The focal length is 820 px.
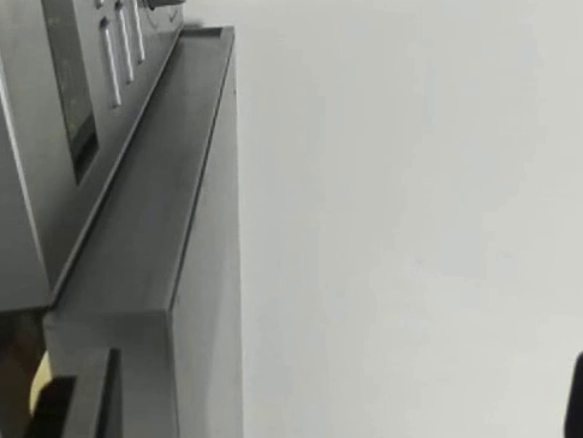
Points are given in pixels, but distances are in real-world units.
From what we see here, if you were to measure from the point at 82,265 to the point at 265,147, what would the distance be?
24.5 cm

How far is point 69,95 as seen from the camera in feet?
0.592

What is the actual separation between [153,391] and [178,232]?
0.135ft

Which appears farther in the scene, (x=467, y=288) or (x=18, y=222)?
(x=467, y=288)

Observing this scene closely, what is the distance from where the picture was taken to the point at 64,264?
167 mm

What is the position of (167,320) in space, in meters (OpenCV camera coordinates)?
(-0.025, 0.020, 0.162)

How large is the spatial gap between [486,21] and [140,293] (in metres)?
0.272

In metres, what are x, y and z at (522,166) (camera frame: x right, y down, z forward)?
(0.110, -0.024, 0.423)

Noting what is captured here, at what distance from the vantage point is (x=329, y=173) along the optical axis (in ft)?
1.383

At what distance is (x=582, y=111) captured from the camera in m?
0.411

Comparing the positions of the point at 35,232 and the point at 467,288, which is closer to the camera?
the point at 35,232

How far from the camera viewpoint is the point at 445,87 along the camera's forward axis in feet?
1.325

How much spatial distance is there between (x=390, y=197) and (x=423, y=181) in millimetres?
18

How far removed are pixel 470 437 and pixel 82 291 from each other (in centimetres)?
38.0

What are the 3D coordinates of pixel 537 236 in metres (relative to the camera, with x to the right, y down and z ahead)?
(0.123, 0.010, 0.440)

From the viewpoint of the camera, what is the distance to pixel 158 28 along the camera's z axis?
0.992 feet

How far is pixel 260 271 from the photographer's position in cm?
44.5

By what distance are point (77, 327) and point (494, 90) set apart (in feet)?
0.955

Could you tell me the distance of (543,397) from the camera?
1.589 ft

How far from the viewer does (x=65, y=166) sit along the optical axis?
6.87 inches
